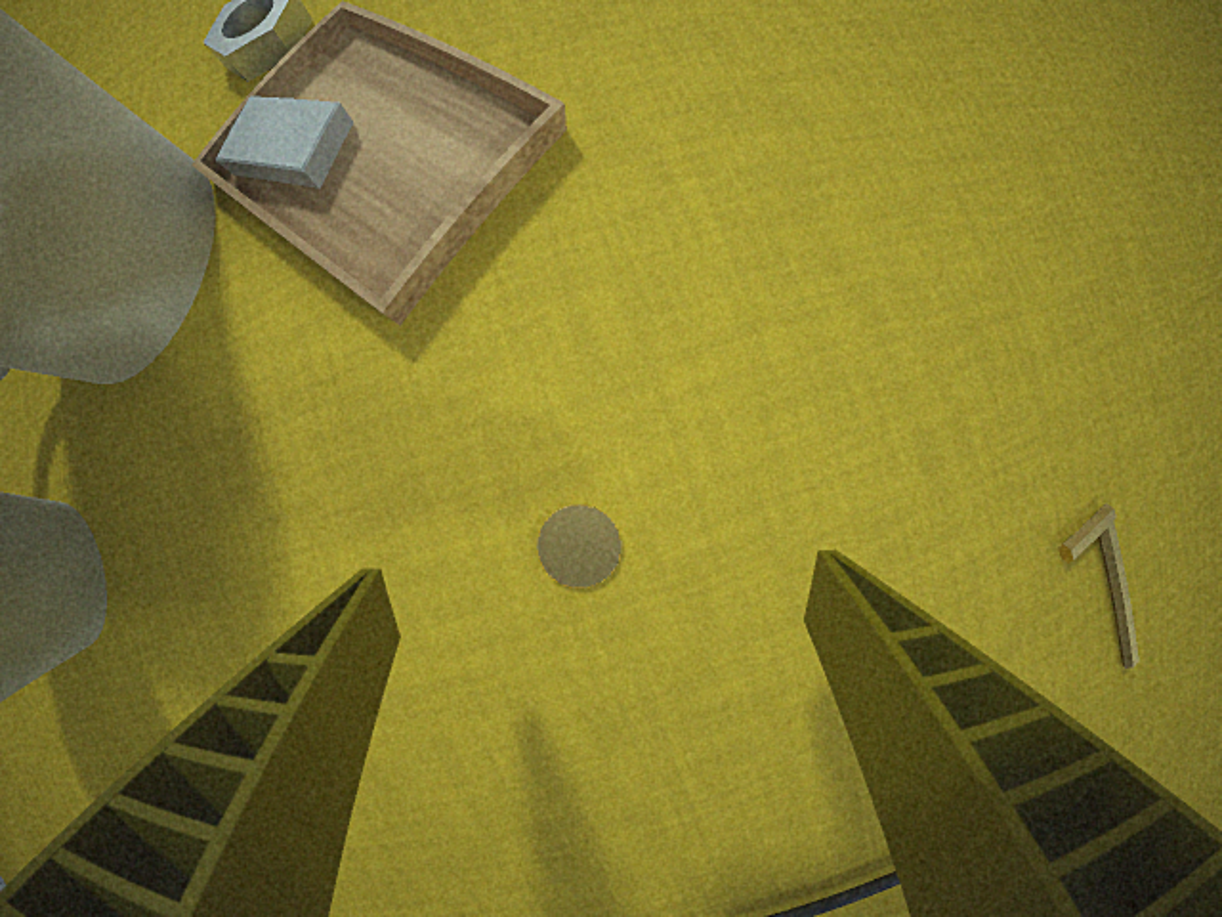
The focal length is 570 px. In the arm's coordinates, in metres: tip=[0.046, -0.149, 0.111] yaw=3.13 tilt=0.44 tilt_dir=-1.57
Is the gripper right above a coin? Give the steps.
Coin: at (579, 547)
Where the gripper would land: (600, 558)
Gap right in the image ≈ -0.005 m
Gap up in the image ≈ 0.003 m
Image right, in the arm's axes = (cos(yaw), sin(yaw)) = (cos(3.13), sin(3.13)) = (-1.000, 0.012)
Image up, in the arm's axes = (-sin(yaw), cos(yaw)) = (-0.012, -1.000)
Move = gap right × image right + gap up × image up = -0.005 × (-1.000, 0.012) + 0.003 × (-0.012, -1.000) = (0.005, -0.003) m
New position = tip + move = (0.046, -0.149) + (0.005, -0.003) = (0.051, -0.152) m
Distance to move = √(0.005² + (-0.003)²) = 0.006 m
Lined up (within 0.02 m)? 0.006 < 0.02, so yes
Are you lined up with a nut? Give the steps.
Nut: at (260, 41)
Where the gripper would land: (600, 558)
Gap right in the image ≈ -0.105 m
Gap up in the image ≈ 0.164 m
Image right, in the arm's axes = (cos(yaw), sin(yaw)) = (cos(3.13), sin(3.13)) = (-1.000, 0.012)
Image up, in the arm's axes = (-sin(yaw), cos(yaw)) = (-0.012, -1.000)
Move = gap right × image right + gap up × image up = -0.105 × (-1.000, 0.012) + 0.164 × (-0.012, -1.000) = (0.103, -0.165) m
New position = tip + move = (0.046, -0.149) + (0.103, -0.165) = (0.149, -0.314) m
Distance to move = √(0.103² + (-0.165)²) = 0.195 m
Lined up (within 0.02 m)? 0.195 ≥ 0.02, so no
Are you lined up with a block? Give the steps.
Block: at (285, 140)
Where the gripper would land: (600, 558)
Gap right in the image ≈ -0.083 m
Gap up in the image ≈ 0.116 m
Image right, in the arm's axes = (cos(yaw), sin(yaw)) = (cos(3.13), sin(3.13)) = (-1.000, 0.012)
Image up, in the arm's axes = (-sin(yaw), cos(yaw)) = (-0.012, -1.000)
Move = gap right × image right + gap up × image up = -0.083 × (-1.000, 0.012) + 0.116 × (-0.012, -1.000) = (0.082, -0.117) m
New position = tip + move = (0.046, -0.149) + (0.082, -0.117) = (0.128, -0.266) m
Distance to move = √(0.082² + (-0.117)²) = 0.143 m
Lined up (within 0.02 m)? 0.143 ≥ 0.02, so no
